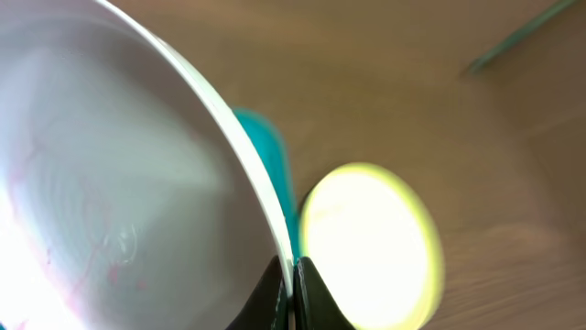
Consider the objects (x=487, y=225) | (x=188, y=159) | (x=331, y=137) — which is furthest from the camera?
(x=487, y=225)

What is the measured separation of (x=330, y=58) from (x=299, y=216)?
30.0cm

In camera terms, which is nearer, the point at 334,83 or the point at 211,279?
the point at 211,279

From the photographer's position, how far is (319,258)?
304mm

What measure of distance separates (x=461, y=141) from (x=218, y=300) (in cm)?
59.0

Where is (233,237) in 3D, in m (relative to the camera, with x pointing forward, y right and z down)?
(0.116, -0.022, 0.029)

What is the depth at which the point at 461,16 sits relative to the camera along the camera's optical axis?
1.901ft

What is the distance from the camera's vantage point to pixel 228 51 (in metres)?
0.398

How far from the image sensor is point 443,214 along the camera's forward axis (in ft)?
1.483

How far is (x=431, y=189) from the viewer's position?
1.527ft

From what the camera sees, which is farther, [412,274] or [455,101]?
[455,101]

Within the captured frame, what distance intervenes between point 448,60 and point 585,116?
0.908 feet

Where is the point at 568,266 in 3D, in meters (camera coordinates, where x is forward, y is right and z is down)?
(0.554, 0.522, 0.192)

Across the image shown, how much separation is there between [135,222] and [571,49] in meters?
0.806

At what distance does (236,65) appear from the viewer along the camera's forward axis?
394 millimetres

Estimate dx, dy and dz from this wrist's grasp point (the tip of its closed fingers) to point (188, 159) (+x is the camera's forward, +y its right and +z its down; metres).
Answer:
(0.022, -0.040, -0.036)

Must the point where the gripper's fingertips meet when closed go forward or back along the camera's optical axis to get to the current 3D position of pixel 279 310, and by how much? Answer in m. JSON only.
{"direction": "back", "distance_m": 0.031}

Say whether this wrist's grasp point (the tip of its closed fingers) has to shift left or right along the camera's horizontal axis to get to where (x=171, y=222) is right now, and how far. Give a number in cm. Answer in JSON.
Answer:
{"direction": "left", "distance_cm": 5.0}

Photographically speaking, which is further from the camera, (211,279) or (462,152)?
(462,152)

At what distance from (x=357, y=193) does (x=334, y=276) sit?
0.102m

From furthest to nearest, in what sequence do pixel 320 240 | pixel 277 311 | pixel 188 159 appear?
pixel 320 240
pixel 188 159
pixel 277 311

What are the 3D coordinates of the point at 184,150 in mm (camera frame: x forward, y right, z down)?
(117, -42, -5)

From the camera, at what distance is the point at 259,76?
405mm

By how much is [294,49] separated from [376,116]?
0.171 metres

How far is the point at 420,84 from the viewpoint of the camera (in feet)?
1.969

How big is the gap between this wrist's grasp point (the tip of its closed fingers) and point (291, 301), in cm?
2.1

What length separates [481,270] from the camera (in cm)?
43.6
